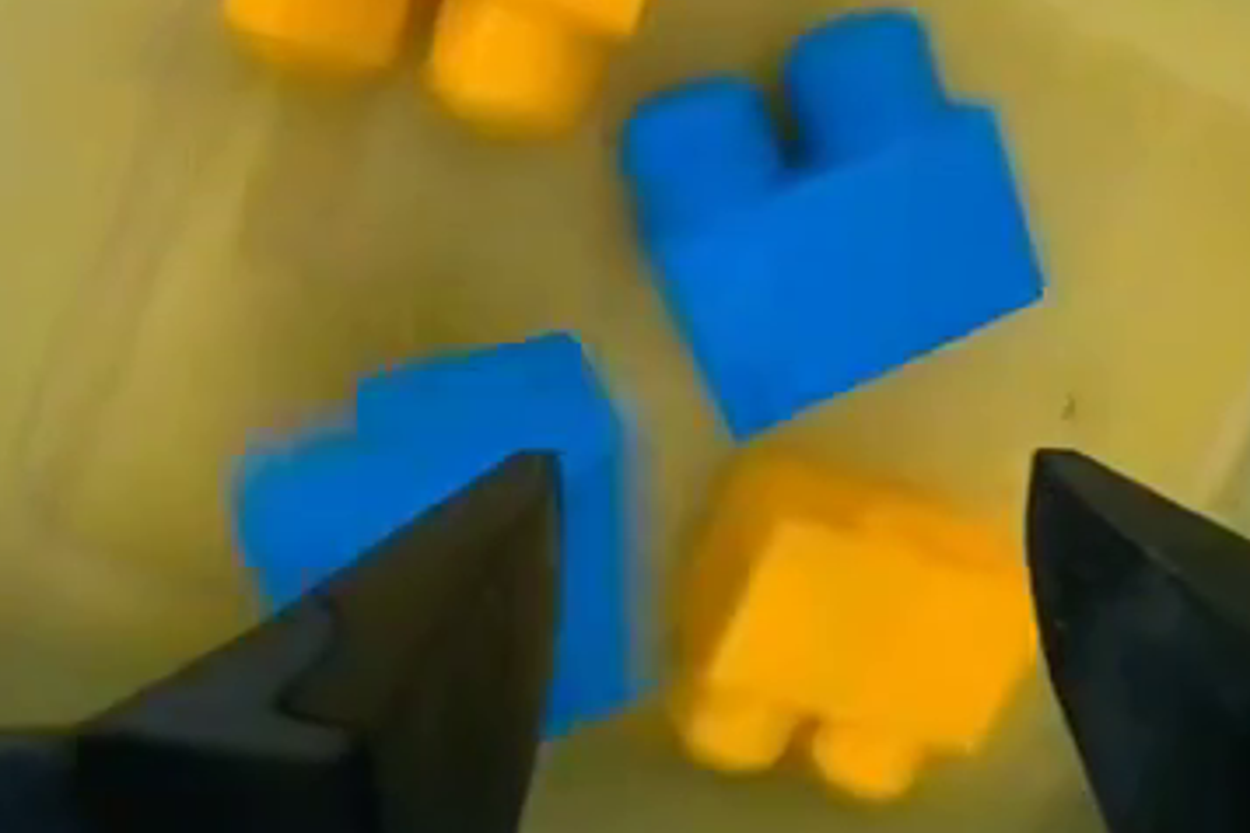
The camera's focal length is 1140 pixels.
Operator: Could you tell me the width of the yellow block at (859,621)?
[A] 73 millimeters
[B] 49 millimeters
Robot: A
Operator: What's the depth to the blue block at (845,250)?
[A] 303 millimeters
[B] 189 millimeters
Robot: B
